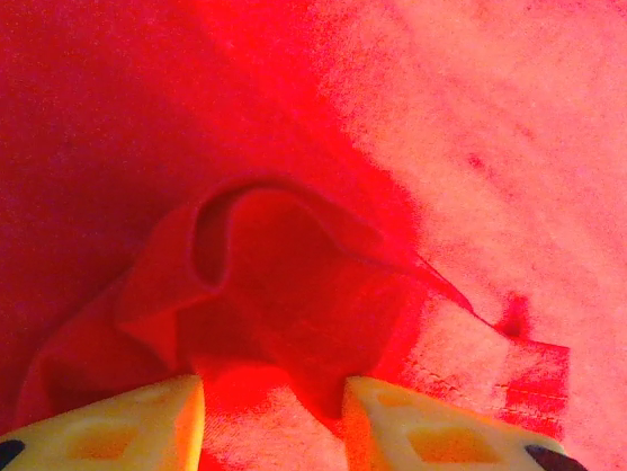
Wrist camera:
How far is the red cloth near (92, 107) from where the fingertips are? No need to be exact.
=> ~70 mm.
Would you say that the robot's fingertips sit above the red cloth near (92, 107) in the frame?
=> No.
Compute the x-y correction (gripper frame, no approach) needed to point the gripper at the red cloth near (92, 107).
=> Left: 36 mm, up: 56 mm.
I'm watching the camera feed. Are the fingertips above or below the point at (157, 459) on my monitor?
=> Above.
